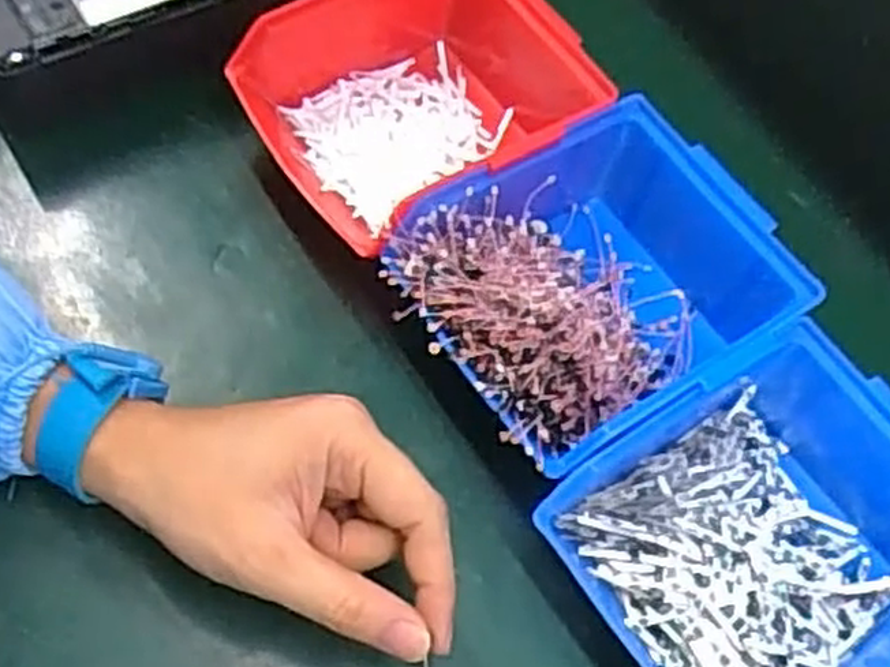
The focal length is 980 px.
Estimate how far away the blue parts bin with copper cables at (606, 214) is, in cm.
42.3
